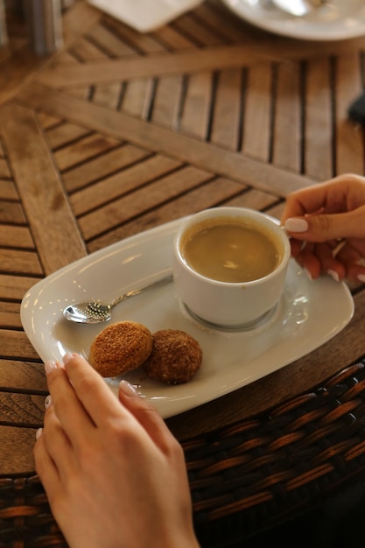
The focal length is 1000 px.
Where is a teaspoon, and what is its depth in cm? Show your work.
Pixel: (105, 310)
Endpoints: (66, 319), (171, 279)
Span in the image = sqrt((171 - 66)^2 + (319 - 279)^2) = 112 px
Real span ≈ 8.6 cm
Depth = focal length * real span / span in the image = 1000 * 8.6 / 112 = 76.8 cm
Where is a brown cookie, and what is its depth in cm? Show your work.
Pixel: (120, 348)
Endpoints: (92, 365), (150, 331)
Span in the image = sqrt((150 - 92)^2 + (365 - 331)^2) = 67 px
Real span ≈ 4.8 cm
Depth = focal length * real span / span in the image = 1000 * 4.8 / 67 = 71.6 cm
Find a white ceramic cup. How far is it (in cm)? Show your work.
Pixel: (229, 292)
Endpoints: (218, 326), (242, 207)
Span in the image = sqrt((242 - 218)^2 + (326 - 207)^2) = 121 px
Real span ≈ 9.1 cm
Depth = focal length * real span / span in the image = 1000 * 9.1 / 121 = 75.2 cm
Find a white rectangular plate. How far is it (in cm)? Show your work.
Pixel: (165, 312)
Endpoints: (24, 301), (333, 335)
Span in the image = sqrt((333 - 24)^2 + (335 - 301)^2) = 311 px
Real span ≈ 24.1 cm
Depth = focal length * real span / span in the image = 1000 * 24.1 / 311 = 77.5 cm
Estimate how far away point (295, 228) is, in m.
0.804
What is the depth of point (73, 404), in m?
0.682
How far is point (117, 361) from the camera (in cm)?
71.4
